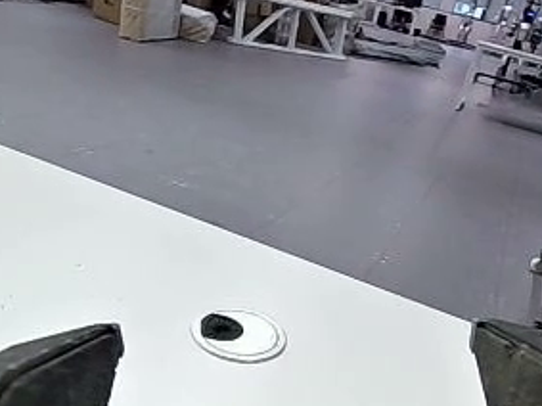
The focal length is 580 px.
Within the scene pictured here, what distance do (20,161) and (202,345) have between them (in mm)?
304

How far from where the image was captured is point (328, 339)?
1.168ft

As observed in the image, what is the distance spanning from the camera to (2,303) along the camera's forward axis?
12.96 inches

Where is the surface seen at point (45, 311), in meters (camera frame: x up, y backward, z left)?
(-0.062, -0.328, 0.129)

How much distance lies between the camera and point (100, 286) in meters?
0.37

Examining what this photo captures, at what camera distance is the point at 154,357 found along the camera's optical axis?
0.31 m

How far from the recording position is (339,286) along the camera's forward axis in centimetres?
43.0

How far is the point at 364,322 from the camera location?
38.5cm

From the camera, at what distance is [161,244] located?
1.454 ft

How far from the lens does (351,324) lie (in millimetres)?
379

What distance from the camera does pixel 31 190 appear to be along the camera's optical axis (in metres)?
0.48

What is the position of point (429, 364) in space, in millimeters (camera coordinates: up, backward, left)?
(-101, -351, -100)

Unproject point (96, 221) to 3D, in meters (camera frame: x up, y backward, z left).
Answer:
(-0.015, -0.457, 0.134)
